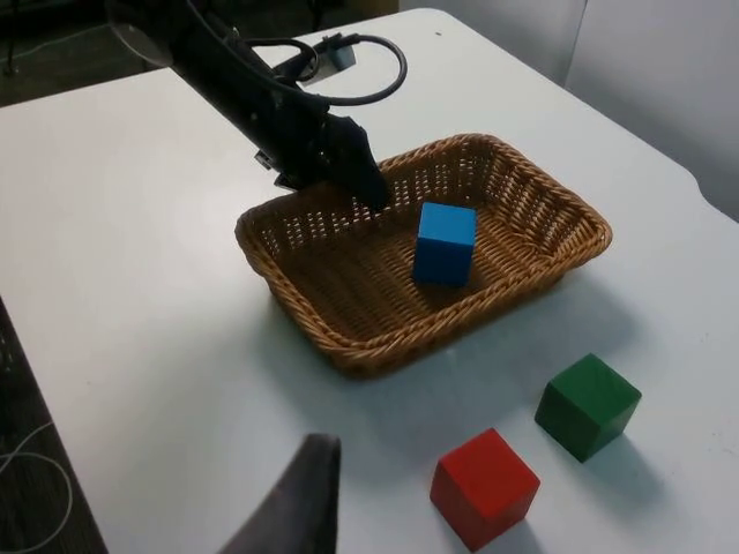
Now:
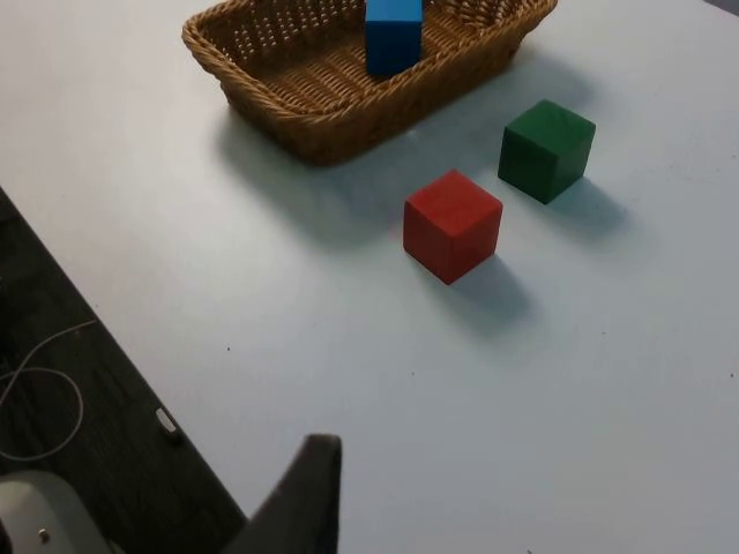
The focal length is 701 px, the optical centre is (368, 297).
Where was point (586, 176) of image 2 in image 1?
[624, 433]
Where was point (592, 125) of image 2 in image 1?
[638, 393]
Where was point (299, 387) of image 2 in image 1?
out of view
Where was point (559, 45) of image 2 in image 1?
[606, 268]
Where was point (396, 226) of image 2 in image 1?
[425, 468]
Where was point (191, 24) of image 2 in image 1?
[246, 224]
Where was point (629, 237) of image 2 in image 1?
[665, 517]
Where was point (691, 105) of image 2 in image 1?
[736, 360]
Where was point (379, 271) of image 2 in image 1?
[402, 522]
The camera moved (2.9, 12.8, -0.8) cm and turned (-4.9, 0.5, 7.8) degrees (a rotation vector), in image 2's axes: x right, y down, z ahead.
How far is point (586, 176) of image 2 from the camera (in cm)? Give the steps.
In image 1: (624, 433)
Lens distortion: small
Corrected for the turn = (624, 433) rotated by (4.9, -0.5, -7.8) degrees = (626, 337)
Disparity in y = 337 - 176 = 161 px
Pixels from centre = 337 - 297 = 40 px
Depth = (focal length * move down - pixels from centre * move ahead) / disparity = (701 * 12.8 - 40 * (-0.8)) / 161 = (8972.8 - (-32)) / 161 = 9004.8 / 161 = 55.9 cm
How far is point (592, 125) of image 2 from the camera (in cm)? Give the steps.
In image 1: (638, 393)
Lens distortion: small
Corrected for the turn = (638, 393) rotated by (4.9, -0.5, -7.8) degrees = (636, 296)
Disparity in y = 296 - 125 = 171 px
Pixels from centre = 296 - 297 = -1 px
Depth = (focal length * move down - pixels from centre * move ahead) / disparity = (701 * 12.8 - (-1) * (-0.8)) / 171 = (8972.8 - 0.8) / 171 = 8972 / 171 = 52.5 cm
